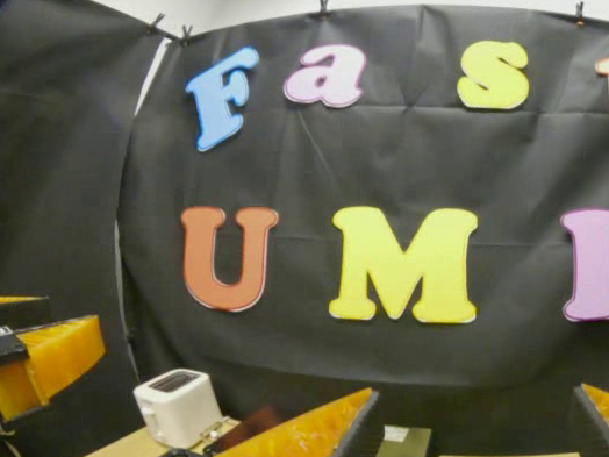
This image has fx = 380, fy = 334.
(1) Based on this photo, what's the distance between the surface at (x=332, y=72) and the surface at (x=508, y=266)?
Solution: around 0.762 metres
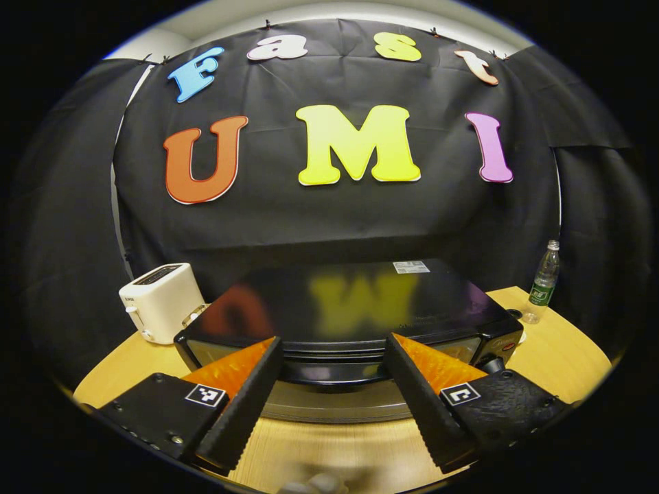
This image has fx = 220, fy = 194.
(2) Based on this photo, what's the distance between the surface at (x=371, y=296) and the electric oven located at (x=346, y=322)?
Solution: around 0.051 metres
